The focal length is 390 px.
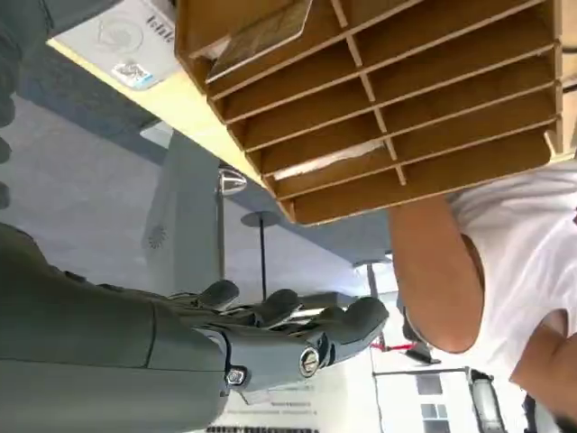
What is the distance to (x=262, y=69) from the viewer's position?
25.0 cm

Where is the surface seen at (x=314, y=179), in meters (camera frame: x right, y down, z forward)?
(0.020, -0.030, 0.319)

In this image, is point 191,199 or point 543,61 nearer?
point 543,61

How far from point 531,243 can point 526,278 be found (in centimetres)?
6.2

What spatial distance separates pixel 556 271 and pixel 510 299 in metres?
0.110

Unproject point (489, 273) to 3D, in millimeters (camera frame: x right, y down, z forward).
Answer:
(347, 100, 692)

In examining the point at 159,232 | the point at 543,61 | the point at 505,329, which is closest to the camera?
the point at 543,61

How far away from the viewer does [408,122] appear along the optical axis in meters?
0.269

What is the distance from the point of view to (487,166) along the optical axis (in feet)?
0.946

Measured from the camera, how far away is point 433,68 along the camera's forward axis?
0.247 meters

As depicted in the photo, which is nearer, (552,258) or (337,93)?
(337,93)

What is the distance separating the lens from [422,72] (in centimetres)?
25.0

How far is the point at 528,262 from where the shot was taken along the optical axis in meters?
0.693

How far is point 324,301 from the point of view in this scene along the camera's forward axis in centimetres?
596.2

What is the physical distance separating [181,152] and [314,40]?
135.7 centimetres

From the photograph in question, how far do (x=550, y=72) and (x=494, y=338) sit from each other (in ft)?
1.878

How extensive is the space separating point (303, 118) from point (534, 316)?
0.626m

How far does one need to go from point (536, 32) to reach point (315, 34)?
0.125 m

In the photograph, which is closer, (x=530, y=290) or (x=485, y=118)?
(x=485, y=118)

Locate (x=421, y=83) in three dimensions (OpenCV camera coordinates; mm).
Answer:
(83, -83, 248)

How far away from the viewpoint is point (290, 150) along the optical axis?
1.008 feet

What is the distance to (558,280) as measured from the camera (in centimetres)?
70.9

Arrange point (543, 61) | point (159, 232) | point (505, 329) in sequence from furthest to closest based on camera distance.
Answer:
1. point (159, 232)
2. point (505, 329)
3. point (543, 61)
